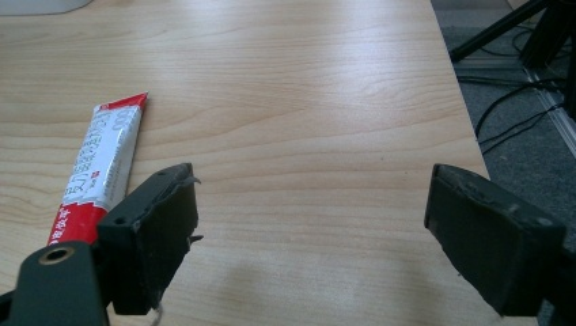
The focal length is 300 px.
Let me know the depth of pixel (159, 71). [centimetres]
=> 20.9 centimetres
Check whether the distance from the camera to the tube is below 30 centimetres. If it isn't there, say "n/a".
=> Yes
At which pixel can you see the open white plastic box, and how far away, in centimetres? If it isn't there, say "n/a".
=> n/a
